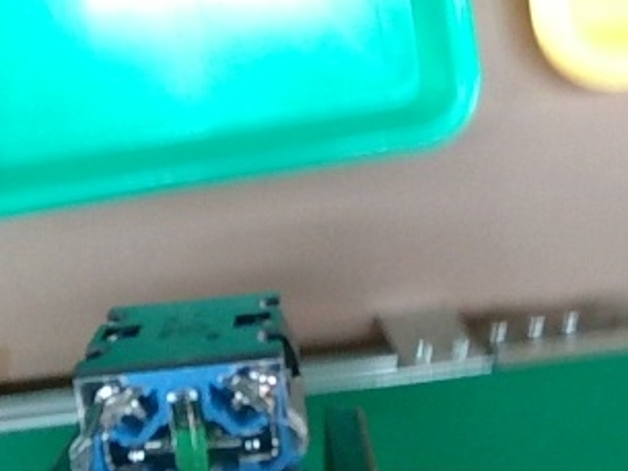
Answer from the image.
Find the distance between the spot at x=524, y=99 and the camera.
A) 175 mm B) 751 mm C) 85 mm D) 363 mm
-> D
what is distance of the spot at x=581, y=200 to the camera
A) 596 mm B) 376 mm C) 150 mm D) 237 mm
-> B
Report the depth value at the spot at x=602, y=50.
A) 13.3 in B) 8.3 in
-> A
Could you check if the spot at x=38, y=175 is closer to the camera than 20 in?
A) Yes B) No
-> A
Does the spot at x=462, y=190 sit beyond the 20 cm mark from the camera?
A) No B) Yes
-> B
